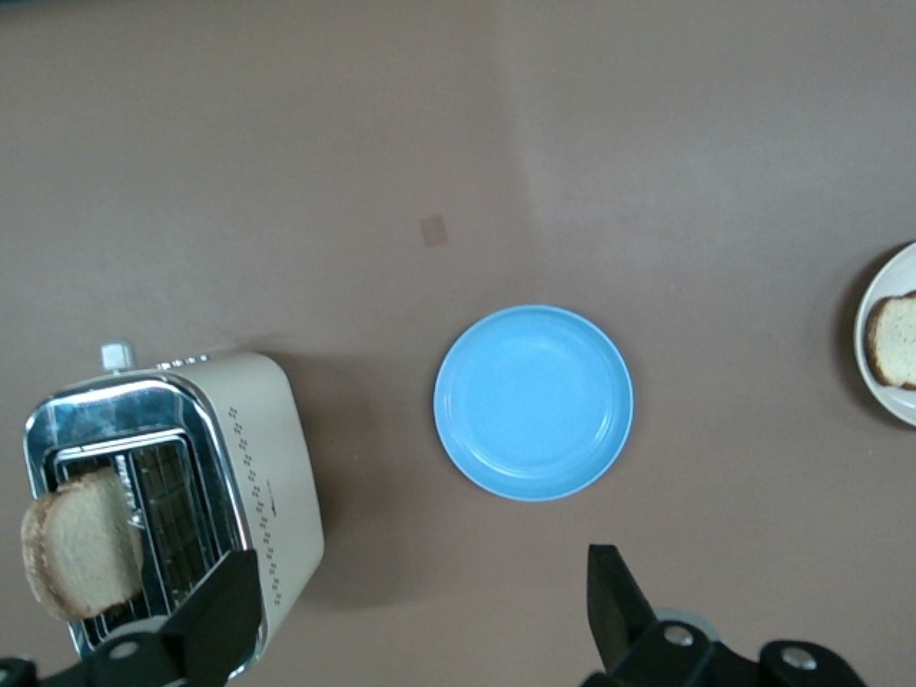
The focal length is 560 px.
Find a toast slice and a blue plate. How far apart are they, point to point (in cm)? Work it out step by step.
Toast slice: pixel (80, 543), depth ≈ 39.3 cm
Blue plate: pixel (533, 401), depth ≈ 56.9 cm
Difference in the image plane ≈ 35.6 cm
Depth difference = 56.9 - 39.3 = 17.6 cm
Straight-line distance = sqrt(difference in the image plane^2 + depth difference^2) = sqrt(35.6^2 + 17.6^2) = 39.7 cm
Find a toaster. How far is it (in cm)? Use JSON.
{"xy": [198, 432], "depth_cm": 40.5}
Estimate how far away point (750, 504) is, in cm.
57.8
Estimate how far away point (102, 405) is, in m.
0.407
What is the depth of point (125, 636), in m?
0.106
